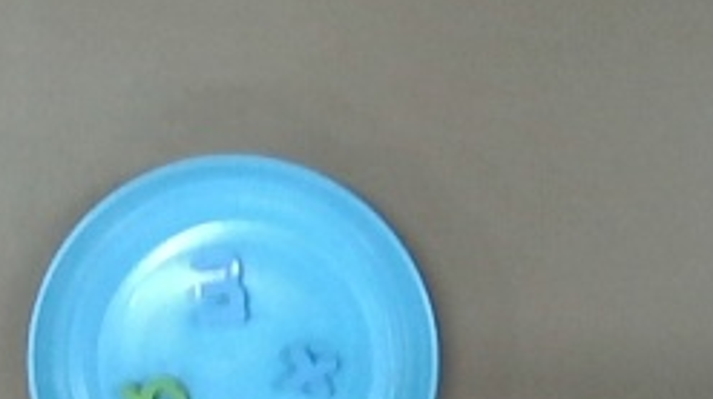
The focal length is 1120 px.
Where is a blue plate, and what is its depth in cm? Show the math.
Location: (237, 328)
Edge pixels: (30, 360), (438, 360)
Size in the image = 438 - 30 = 408 px
Physical size ≈ 19.9 cm
Depth = focal length * physical size / size in the image = 1120 * 19.9 / 408 = 54.6 cm
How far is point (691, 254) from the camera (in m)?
0.56
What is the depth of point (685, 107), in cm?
54.8
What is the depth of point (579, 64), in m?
0.55
